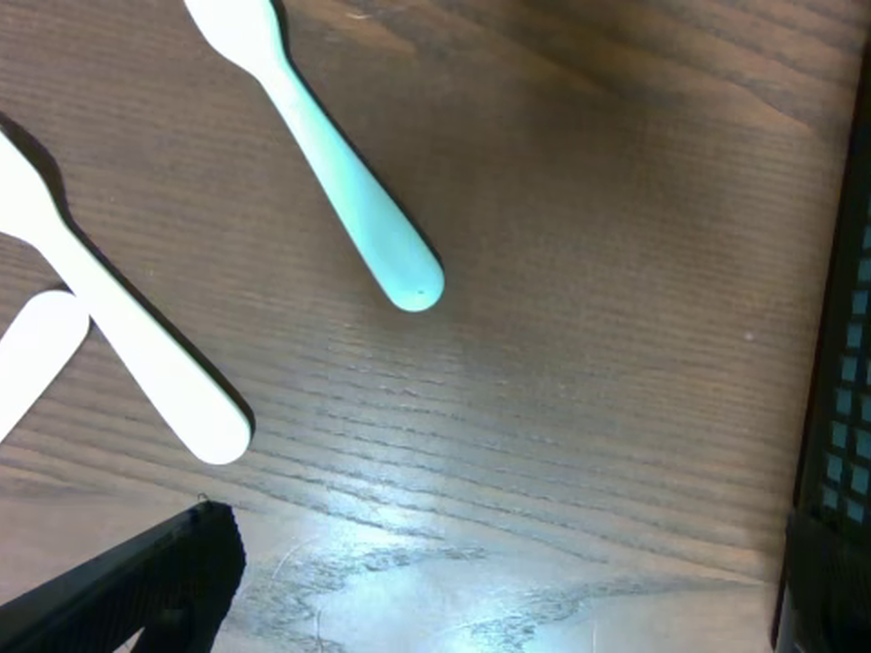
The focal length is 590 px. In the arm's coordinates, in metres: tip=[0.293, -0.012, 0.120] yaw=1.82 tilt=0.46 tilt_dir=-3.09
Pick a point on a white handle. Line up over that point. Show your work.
White handle: pixel (40, 341)
Going straight down, the gripper lands at: (470, 414)
Error right in the picture ≈ -0.155 m
Error up in the picture ≈ 0.026 m
Picture right, in the arm's axes = (cos(yaw), sin(yaw)) = (cos(1.82), sin(1.82)) = (-0.247, 0.969)
Picture up, in the arm's axes = (-sin(yaw), cos(yaw)) = (-0.969, -0.247)
Move = error right * picture right + error up * picture up = -0.155 * (-0.247, 0.969) + 0.026 * (-0.969, -0.247) = (0.013, -0.157) m
New position = tip + move = (0.293, -0.012) + (0.013, -0.157) = (0.306, -0.169) m
Length of the move = sqrt(0.013^2 + (-0.157)^2) = 0.158 m
Lined up before moving (within 0.02 m)? 0.158 >= 0.02, so no
